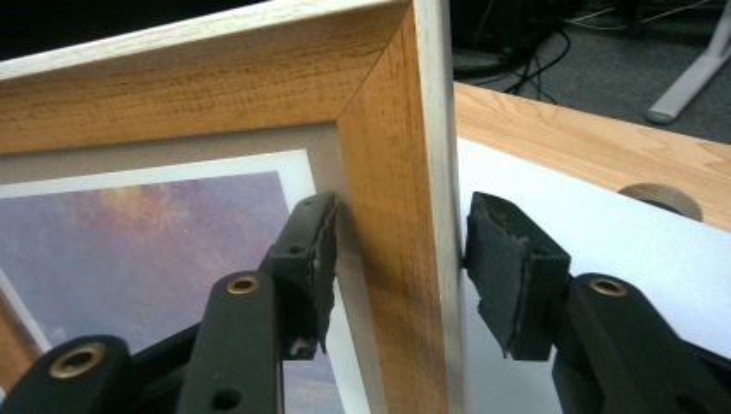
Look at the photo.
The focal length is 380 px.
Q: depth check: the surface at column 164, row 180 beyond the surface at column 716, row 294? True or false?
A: false
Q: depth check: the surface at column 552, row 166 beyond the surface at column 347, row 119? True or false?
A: true
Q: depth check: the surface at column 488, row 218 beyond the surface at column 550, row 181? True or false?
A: false
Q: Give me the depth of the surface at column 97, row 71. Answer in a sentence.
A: From the viewpoint of this photo, the surface at column 97, row 71 is 9.0 centimeters away.
